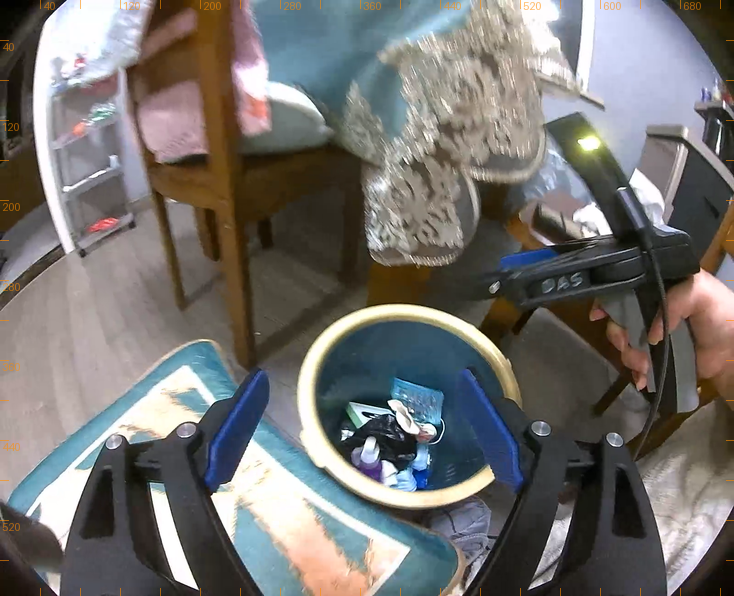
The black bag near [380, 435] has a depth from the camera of 38.1 centimetres.
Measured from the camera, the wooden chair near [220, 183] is 32.4 centimetres away.
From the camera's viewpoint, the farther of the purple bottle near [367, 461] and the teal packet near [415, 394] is the teal packet.
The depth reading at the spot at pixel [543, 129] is 19.3 centimetres.
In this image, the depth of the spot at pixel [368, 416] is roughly 44.8 centimetres.
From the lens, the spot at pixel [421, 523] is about 33.4 centimetres away.
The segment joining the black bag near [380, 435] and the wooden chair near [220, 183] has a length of 42.2 centimetres.
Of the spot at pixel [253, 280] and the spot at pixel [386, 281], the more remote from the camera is the spot at pixel [253, 280].
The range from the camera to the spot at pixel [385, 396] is 48.9 centimetres.
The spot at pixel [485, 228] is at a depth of 128.4 centimetres.
